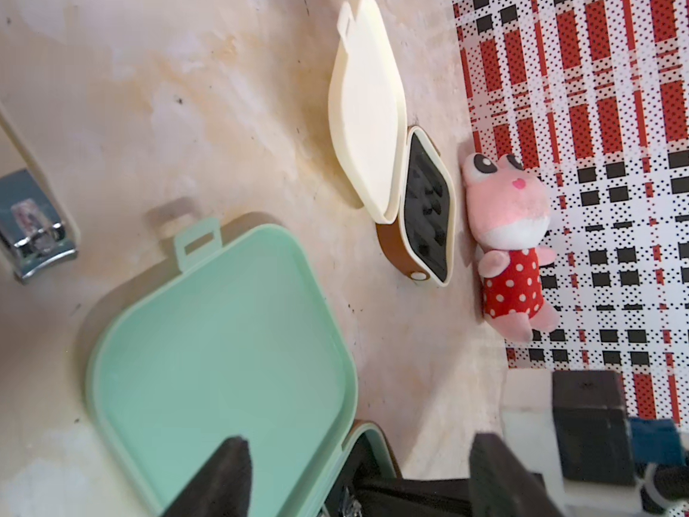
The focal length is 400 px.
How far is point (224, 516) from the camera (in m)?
0.078
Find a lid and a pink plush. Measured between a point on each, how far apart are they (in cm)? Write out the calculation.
Lid: pixel (224, 357), depth ~ 16.2 cm
Pink plush: pixel (506, 196), depth ~ 43.5 cm
Offset across the image ~ 23.0 cm
Depth offset = 43.5 - 16.2 = 27.3 cm
Distance = sqrt(offset across the image**2 + depth offset**2) = sqrt(23.0**2 + 27.3**2) = 35.7 cm
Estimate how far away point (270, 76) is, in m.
0.205
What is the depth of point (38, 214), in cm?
10.2
